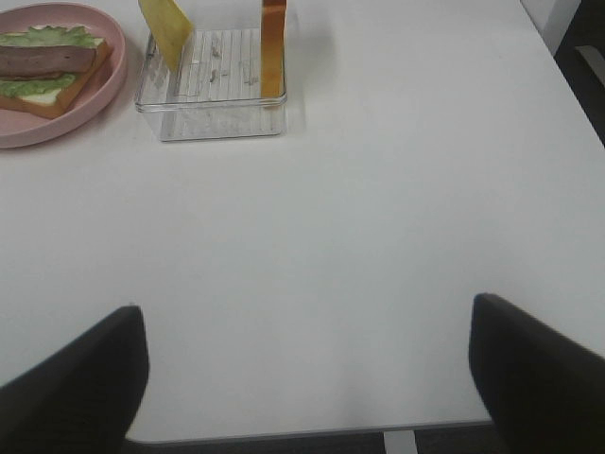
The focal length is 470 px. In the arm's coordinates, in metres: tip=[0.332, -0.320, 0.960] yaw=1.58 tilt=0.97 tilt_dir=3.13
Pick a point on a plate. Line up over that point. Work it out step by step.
Plate: at (22, 128)
Going straight down, the gripper lands: below the picture
Error right in the picture ~ -0.251 m
Error up in the picture ~ 0.281 m
Picture right, in the arm's axes = (cos(yaw), sin(yaw)) = (cos(1.58), sin(1.58)) = (-0.009, 1.000)
Picture up, in the arm's axes = (-sin(yaw), cos(yaw)) = (-1.000, -0.009)
Move = error right * picture right + error up * picture up = -0.251 * (-0.009, 1.000) + 0.281 * (-1.000, -0.009) = (-0.279, -0.254) m
Target = tip + move = (0.332, -0.320) + (-0.279, -0.254) = (0.053, -0.574) m
Length of the move = sqrt((-0.279)**2 + (-0.254)**2) = 0.377 m
Lined up before the move (within 0.02 m)? 0.377 >= 0.02, so no
